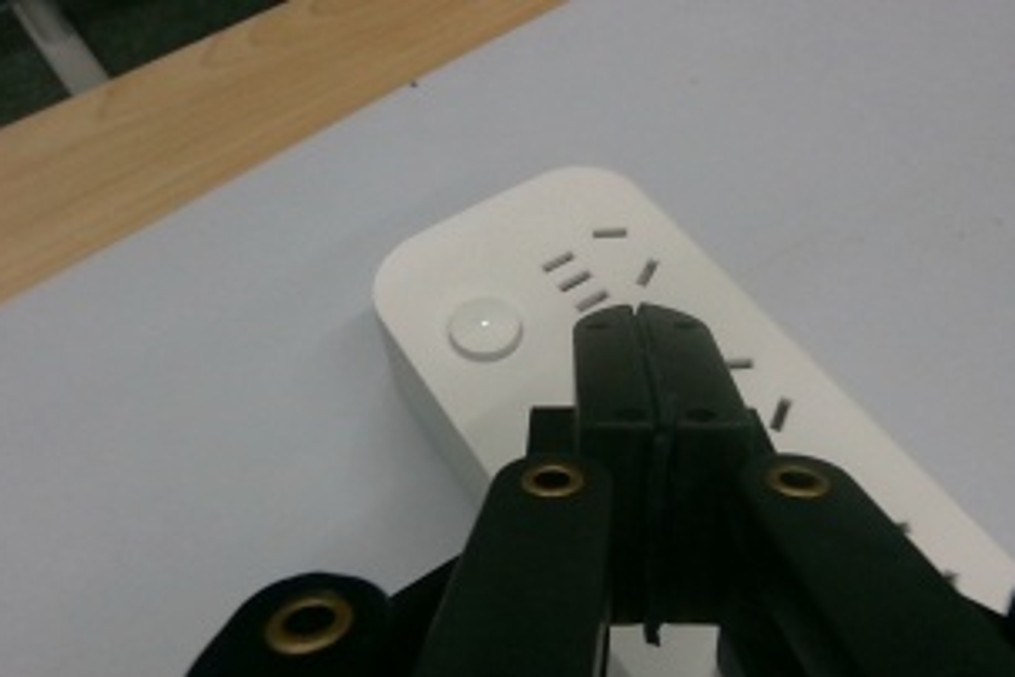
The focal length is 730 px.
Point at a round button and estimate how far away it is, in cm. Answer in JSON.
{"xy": [487, 326], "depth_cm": 14.8}
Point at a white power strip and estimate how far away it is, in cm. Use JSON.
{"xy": [564, 246], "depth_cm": 16.2}
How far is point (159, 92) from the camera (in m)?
0.254
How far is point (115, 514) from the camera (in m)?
0.161
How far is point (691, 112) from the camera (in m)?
0.231
